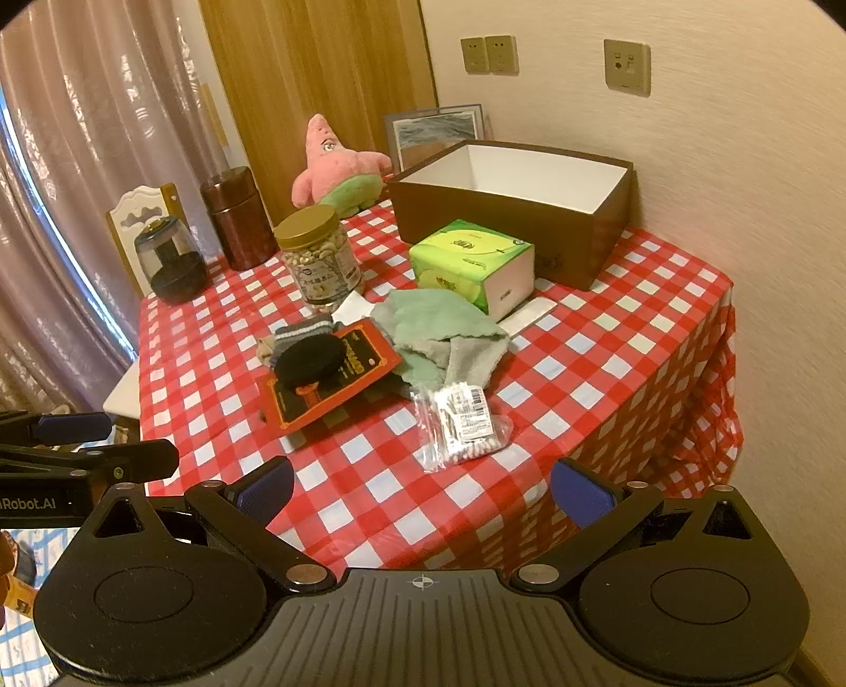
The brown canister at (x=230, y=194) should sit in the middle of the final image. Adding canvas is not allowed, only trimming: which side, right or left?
right

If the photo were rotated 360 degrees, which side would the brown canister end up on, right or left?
left

